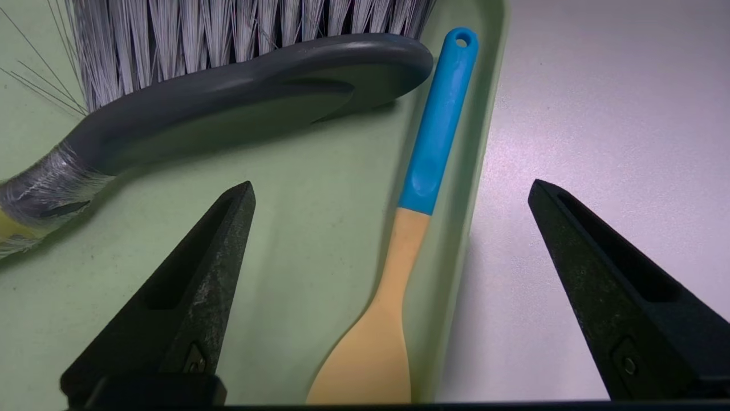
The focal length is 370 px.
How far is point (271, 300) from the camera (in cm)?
15.6
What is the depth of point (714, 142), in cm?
16.6
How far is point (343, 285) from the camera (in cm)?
15.7
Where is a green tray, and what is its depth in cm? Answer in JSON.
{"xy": [325, 173], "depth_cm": 16.3}
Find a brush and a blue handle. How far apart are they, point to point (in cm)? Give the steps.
Brush: pixel (206, 75), depth ≈ 12.3 cm
Blue handle: pixel (442, 112), depth ≈ 15.4 cm
Difference in the image plane ≈ 8.6 cm
Depth difference = 15.4 − 12.3 = 3.1 cm
Total distance = √(difference in the image plane² + depth difference²) = √(8.6² + 3.1²) = 9.1 cm
